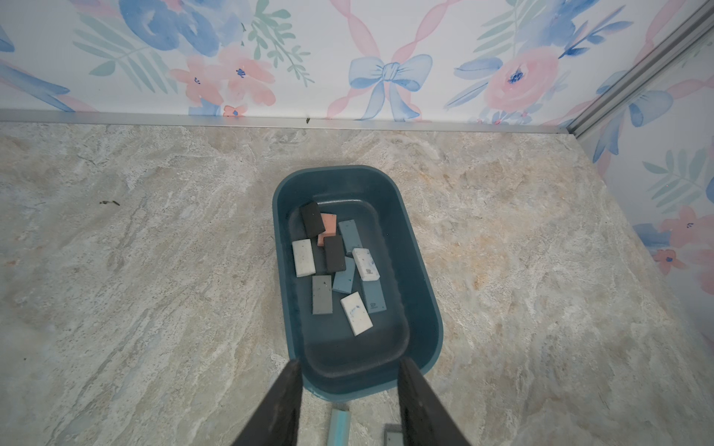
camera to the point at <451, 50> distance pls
0.410 metres.

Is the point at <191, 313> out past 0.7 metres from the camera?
No.

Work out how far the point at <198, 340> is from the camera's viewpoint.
0.280 metres.

